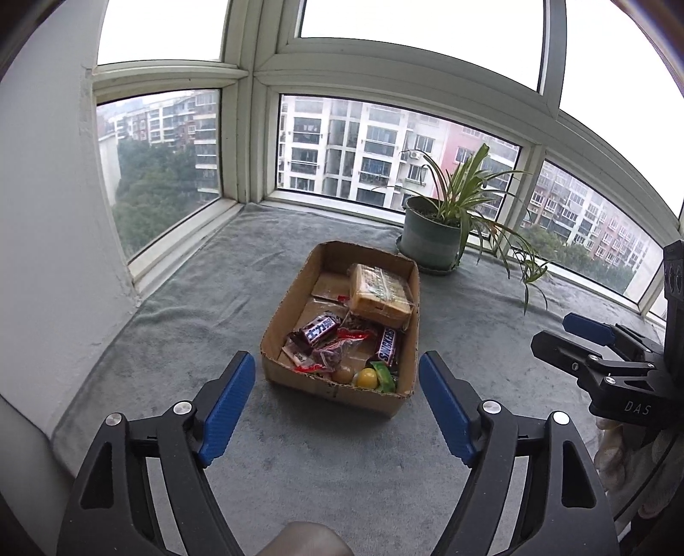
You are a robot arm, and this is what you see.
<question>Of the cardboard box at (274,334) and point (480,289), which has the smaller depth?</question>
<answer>cardboard box at (274,334)</answer>
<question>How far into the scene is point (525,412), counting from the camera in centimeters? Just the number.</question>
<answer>27.7</answer>
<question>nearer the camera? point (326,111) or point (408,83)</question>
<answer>point (408,83)</answer>
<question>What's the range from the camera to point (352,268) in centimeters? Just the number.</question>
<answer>41.3</answer>
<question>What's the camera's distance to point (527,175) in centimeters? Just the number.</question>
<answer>47.0</answer>
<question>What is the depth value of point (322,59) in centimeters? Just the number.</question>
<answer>41.7</answer>
